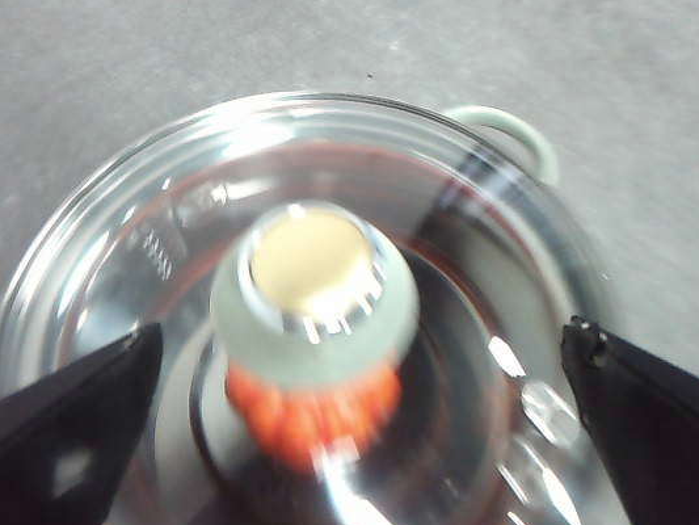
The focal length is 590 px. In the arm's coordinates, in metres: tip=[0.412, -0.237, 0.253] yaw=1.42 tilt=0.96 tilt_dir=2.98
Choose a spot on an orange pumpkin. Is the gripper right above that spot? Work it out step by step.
Orange pumpkin: pixel (310, 414)
Going straight down, the gripper lands at: (361, 498)
Gap right in the picture ≈ -0.023 m
Gap up in the picture ≈ 0.022 m
Picture right, in the arm's axes = (cos(yaw), sin(yaw)) = (cos(1.42), sin(1.42)) = (0.150, 0.989)
Picture up, in the arm's axes = (-sin(yaw), cos(yaw)) = (-0.989, 0.150)
Move = gap right × picture right + gap up × picture up = -0.023 × (0.150, 0.989) + 0.022 × (-0.989, 0.150) = (-0.025, -0.019) m
Goal = tip + move = (0.412, -0.237) + (-0.025, -0.019) = (0.387, -0.256) m
Distance to move = √((-0.025)² + (-0.019)²) = 0.031 m
Lined up (within 0.02 m)? 0.031 ≥ 0.02, so no
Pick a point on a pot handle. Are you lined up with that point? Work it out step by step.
Pot handle: pixel (512, 133)
Going straight down, the gripper lands at: (361, 498)
Gap right in the picture ≈ 0.077 m
Gap up in the picture ≈ 0.155 m
Picture right, in the arm's axes = (cos(yaw), sin(yaw)) = (cos(1.42), sin(1.42)) = (0.150, 0.989)
Picture up, in the arm's axes = (-sin(yaw), cos(yaw)) = (-0.989, 0.150)
Move = gap right × picture right + gap up × picture up = 0.077 × (0.150, 0.989) + 0.155 × (-0.989, 0.150) = (-0.142, 0.099) m
Goal = tip + move = (0.412, -0.237) + (-0.142, 0.099) = (0.270, -0.138) m
Distance to move = √((-0.142)² + 0.099²) = 0.173 m
Lined up (within 0.02 m)? 0.173 ≥ 0.02, so no
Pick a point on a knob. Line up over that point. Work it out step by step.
Knob: pixel (312, 277)
Going straight down, the gripper lands at: (361, 498)
Gap right in the picture ≈ -0.017 m
Gap up in the picture ≈ 0.037 m
Picture right, in the arm's axes = (cos(yaw), sin(yaw)) = (cos(1.42), sin(1.42)) = (0.150, 0.989)
Picture up, in the arm's axes = (-sin(yaw), cos(yaw)) = (-0.989, 0.150)
Move = gap right × picture right + gap up × picture up = -0.017 × (0.150, 0.989) + 0.037 × (-0.989, 0.150) = (-0.039, -0.011) m
Goal = tip + move = (0.412, -0.237) + (-0.039, -0.011) = (0.373, -0.248) m
Distance to move = √((-0.039)² + (-0.011)²) = 0.041 m
Lined up to begin with (within 0.02 m)? 0.041 ≥ 0.02, so no
